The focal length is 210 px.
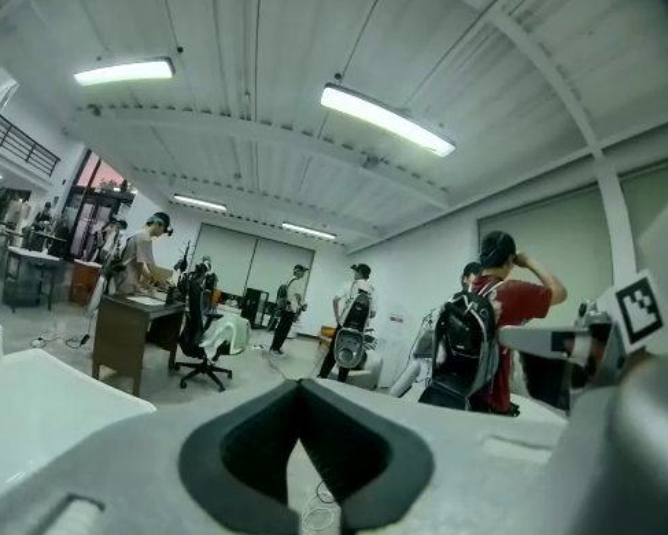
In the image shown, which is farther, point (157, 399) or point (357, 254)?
point (357, 254)

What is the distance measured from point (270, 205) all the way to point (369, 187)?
196.7cm

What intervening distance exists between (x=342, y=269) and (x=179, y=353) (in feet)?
12.563

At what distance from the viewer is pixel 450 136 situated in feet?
5.961

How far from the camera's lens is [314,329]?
4.853 metres

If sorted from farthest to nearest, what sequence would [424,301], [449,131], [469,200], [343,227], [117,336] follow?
[343,227]
[424,301]
[469,200]
[449,131]
[117,336]

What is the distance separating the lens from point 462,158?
205.7 cm

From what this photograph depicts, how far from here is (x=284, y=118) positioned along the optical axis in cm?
195.4

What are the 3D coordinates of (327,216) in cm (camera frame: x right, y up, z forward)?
(-12.9, 106.5, 423.1)

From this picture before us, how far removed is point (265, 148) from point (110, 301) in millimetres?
2506

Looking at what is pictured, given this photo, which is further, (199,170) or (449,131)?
(199,170)

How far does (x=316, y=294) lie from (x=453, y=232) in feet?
10.304

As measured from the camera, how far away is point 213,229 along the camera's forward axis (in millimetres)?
4347

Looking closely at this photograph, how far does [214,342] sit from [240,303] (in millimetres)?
3395

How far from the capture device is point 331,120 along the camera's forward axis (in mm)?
1930

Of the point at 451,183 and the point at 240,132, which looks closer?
the point at 240,132

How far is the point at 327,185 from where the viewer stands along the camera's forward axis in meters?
3.249

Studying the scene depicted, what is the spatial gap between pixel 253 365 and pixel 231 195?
319.5 cm

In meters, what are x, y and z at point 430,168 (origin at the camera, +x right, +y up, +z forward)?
(1.196, 1.216, 2.372)

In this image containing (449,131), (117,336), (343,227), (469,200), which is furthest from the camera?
(343,227)

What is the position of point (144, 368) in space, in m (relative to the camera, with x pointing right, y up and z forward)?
(-1.895, -1.024, 1.431)

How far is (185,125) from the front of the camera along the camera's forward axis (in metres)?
1.757

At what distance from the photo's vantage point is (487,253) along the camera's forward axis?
1.008m
